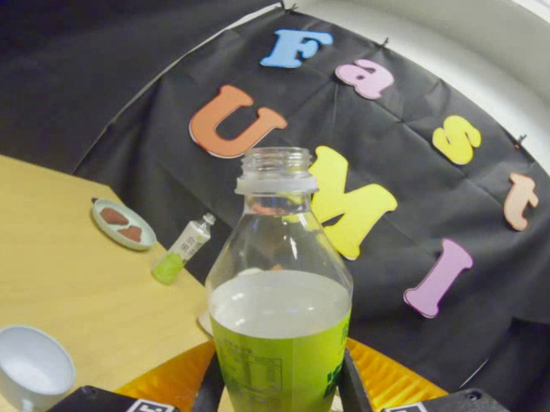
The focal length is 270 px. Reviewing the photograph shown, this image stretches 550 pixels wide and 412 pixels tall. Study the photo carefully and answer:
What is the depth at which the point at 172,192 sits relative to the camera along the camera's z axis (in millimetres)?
880

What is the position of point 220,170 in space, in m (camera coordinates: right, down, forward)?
(-0.182, -0.140, 0.897)

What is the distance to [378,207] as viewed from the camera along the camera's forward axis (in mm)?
860

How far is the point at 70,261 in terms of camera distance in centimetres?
40.6

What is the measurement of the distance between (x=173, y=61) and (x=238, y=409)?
4.194ft

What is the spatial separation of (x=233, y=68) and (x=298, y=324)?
3.850ft

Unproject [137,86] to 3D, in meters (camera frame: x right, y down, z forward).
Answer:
(-0.568, -0.583, 0.902)

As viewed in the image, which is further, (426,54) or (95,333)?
(426,54)

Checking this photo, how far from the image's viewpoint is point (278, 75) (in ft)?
3.225

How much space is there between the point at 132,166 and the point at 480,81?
177.9 cm

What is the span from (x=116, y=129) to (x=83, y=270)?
76.9 centimetres

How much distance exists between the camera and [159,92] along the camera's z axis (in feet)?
3.096

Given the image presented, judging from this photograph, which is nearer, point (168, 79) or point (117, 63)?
point (117, 63)

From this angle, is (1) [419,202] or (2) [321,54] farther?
(2) [321,54]

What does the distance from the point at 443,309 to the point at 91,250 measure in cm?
105.9

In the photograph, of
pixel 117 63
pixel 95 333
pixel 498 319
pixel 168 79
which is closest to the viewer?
pixel 95 333

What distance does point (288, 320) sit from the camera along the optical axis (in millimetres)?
87

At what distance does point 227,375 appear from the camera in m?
0.098

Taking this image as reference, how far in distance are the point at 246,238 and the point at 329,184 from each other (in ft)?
2.663

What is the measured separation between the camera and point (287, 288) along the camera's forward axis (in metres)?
0.092

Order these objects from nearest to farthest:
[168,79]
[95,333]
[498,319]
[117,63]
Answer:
[95,333] → [498,319] → [117,63] → [168,79]

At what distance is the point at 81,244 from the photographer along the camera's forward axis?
1.603 feet

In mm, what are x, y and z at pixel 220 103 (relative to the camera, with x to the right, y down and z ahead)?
(-210, -454, 949)
